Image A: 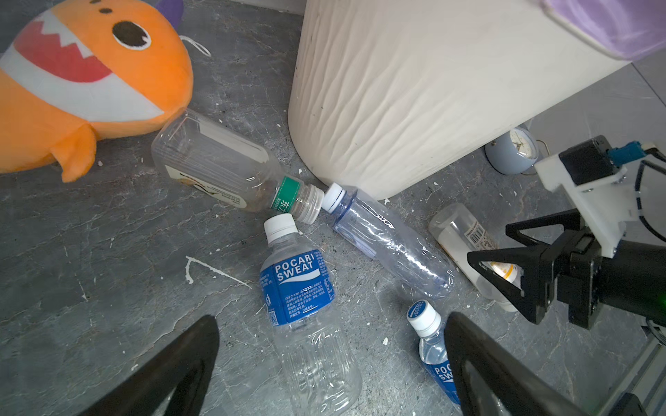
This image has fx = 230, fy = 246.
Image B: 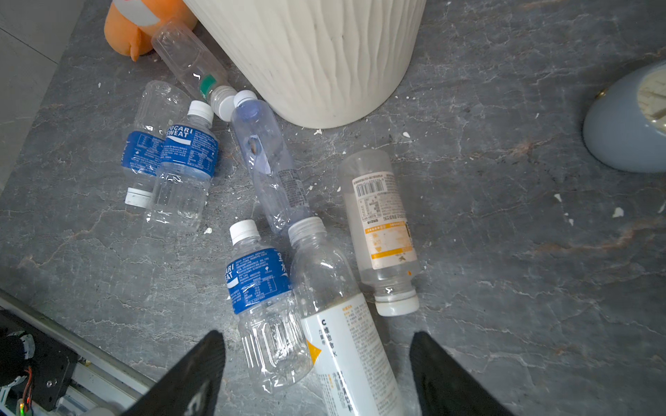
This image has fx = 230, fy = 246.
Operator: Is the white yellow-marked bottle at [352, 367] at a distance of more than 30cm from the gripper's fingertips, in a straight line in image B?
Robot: no
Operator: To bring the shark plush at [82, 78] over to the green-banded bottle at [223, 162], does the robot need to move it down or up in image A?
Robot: down
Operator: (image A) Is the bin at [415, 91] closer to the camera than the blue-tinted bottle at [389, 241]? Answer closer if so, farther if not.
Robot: closer
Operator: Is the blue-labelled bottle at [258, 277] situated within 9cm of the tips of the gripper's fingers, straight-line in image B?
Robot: no
